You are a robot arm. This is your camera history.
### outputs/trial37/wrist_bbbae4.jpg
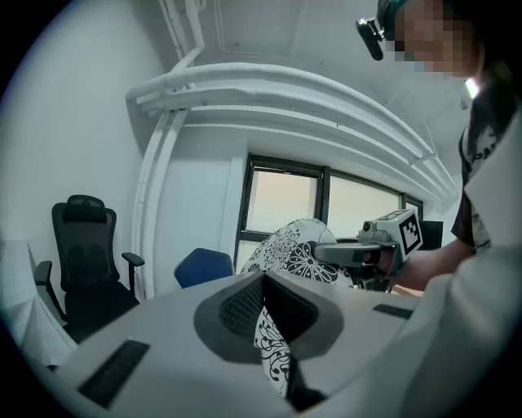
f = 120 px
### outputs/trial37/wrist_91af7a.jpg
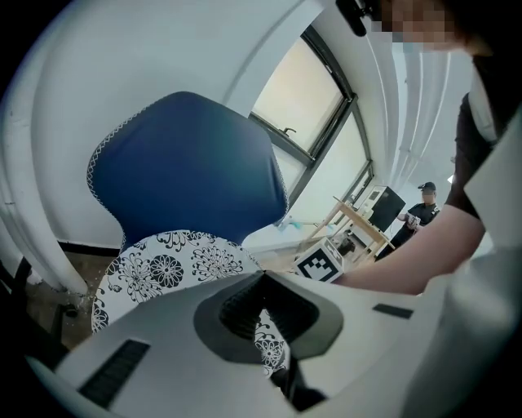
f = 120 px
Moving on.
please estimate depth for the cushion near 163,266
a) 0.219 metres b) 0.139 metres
a)
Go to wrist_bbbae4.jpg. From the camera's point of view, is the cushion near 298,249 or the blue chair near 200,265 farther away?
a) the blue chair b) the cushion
a)
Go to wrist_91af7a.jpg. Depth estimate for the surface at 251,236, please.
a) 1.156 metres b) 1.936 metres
a)
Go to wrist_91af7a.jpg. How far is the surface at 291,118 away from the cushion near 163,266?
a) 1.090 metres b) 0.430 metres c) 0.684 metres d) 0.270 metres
a)
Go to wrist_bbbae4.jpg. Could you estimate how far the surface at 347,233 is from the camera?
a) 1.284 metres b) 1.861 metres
a)
